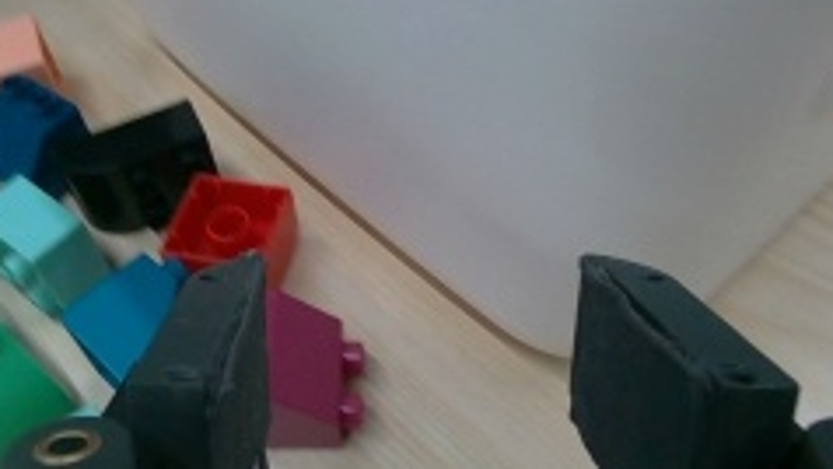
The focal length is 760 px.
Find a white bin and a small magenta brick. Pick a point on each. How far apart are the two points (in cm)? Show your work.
White bin: pixel (575, 43), depth ≈ 12.1 cm
Small magenta brick: pixel (316, 411), depth ≈ 19.1 cm
Gap across the image ≈ 8.5 cm
Depth gap = 19.1 - 12.1 = 7.0 cm
Straight-line distance = √(gap across the image² + depth gap²) = √(8.5² + 7.0²) = 11.0 cm
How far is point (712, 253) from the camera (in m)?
0.173
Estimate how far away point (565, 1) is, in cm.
11.6
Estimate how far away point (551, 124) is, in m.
0.137
